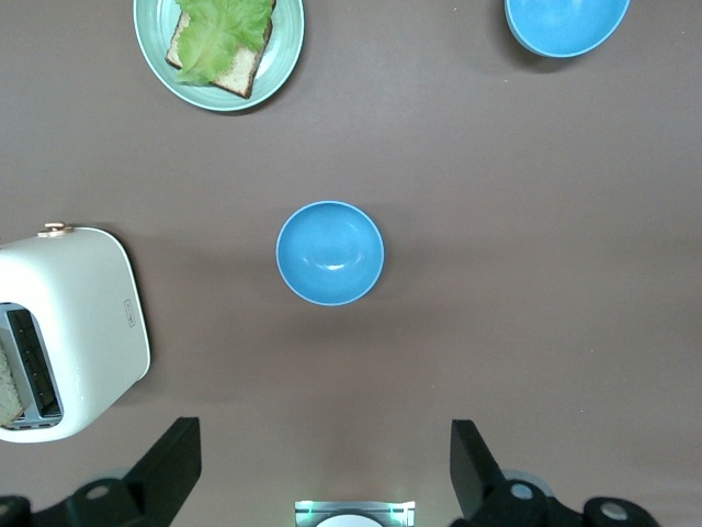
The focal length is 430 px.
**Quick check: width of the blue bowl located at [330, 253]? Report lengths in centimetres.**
13.4

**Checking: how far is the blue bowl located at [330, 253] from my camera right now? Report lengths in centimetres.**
56.8

